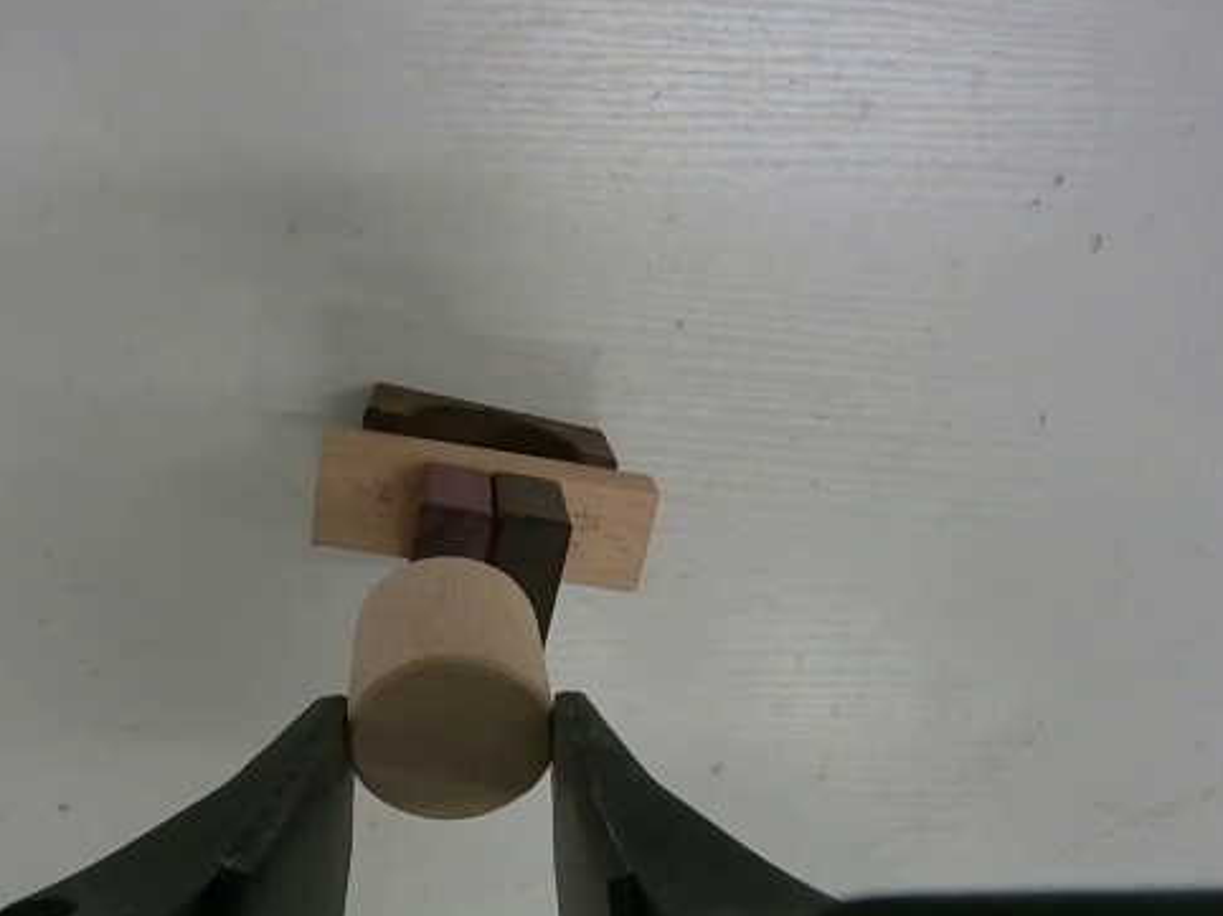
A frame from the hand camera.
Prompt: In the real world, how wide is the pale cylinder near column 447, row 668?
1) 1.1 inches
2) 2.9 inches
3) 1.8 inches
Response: 1

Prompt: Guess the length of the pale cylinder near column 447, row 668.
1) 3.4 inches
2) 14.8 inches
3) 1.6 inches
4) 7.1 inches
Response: 3

